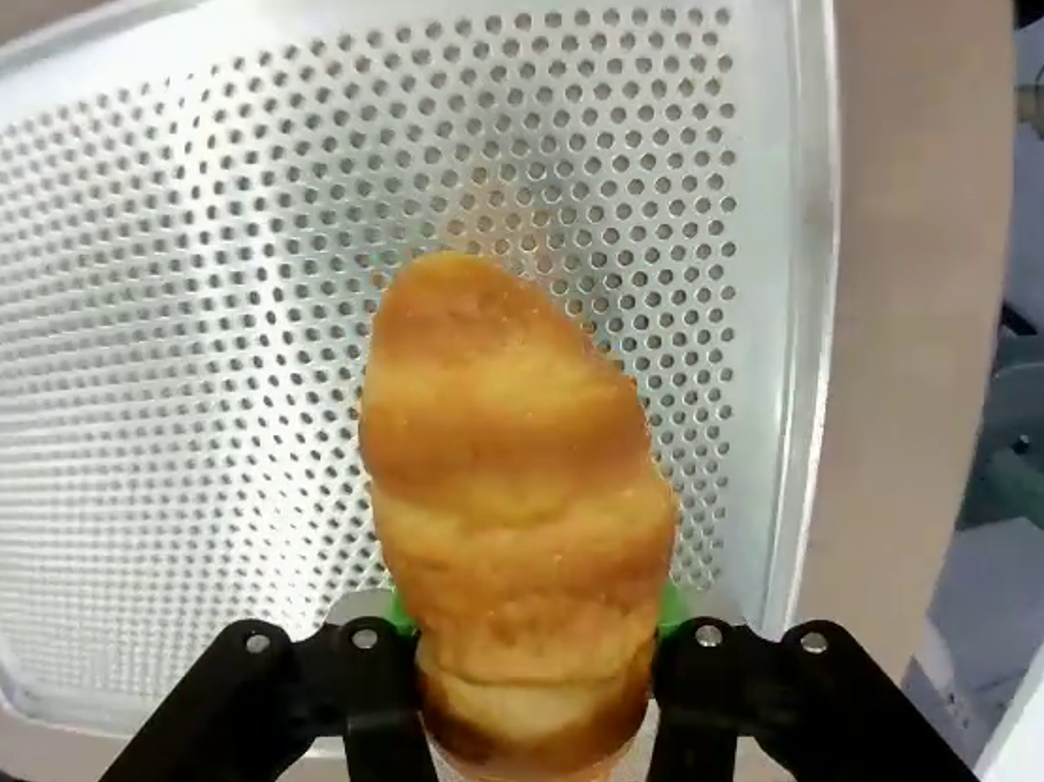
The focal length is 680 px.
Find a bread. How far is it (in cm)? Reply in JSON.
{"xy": [524, 504], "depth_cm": 9.2}
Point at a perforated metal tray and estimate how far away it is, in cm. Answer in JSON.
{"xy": [185, 183], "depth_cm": 18.2}
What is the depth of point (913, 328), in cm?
21.5
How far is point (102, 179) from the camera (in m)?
0.178
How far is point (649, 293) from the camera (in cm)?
20.4
